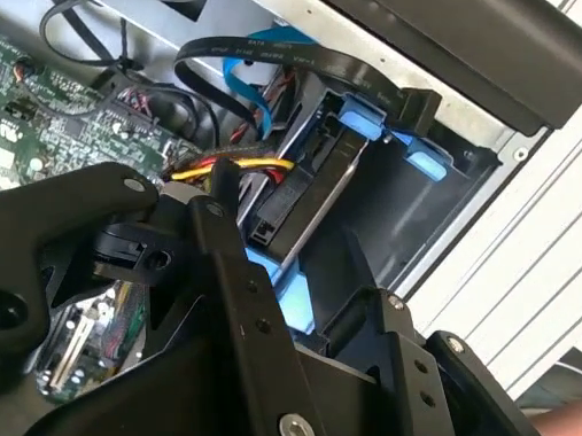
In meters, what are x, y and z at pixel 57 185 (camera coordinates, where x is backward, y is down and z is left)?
(-0.089, -0.007, 0.047)

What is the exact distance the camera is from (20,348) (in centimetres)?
5.9

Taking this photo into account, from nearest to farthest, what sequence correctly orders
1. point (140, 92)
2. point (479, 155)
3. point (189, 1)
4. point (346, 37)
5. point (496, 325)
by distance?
point (346, 37) → point (479, 155) → point (189, 1) → point (140, 92) → point (496, 325)

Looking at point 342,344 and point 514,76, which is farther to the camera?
point 514,76

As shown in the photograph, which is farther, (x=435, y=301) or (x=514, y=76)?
(x=435, y=301)

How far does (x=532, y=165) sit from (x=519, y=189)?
0.021 metres

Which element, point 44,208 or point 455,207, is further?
point 455,207

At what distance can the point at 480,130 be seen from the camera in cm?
16.4

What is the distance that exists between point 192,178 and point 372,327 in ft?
0.296

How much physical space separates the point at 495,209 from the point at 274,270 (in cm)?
25.0

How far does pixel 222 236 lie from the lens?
0.345ft

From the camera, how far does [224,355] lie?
2.98 inches

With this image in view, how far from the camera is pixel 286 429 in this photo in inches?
2.48

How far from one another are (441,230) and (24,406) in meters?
0.160

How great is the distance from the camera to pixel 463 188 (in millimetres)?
188

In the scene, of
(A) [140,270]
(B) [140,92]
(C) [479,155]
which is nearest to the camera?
(A) [140,270]

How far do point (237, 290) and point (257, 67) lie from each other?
15.6 centimetres

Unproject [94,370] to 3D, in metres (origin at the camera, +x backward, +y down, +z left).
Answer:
(-0.381, 0.132, 0.171)

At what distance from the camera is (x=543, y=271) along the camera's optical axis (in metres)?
0.400

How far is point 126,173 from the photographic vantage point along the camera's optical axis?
10.5cm

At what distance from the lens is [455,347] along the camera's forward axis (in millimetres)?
114

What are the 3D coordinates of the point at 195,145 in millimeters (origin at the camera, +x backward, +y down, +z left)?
(-313, -51, 66)

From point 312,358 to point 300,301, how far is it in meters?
0.115
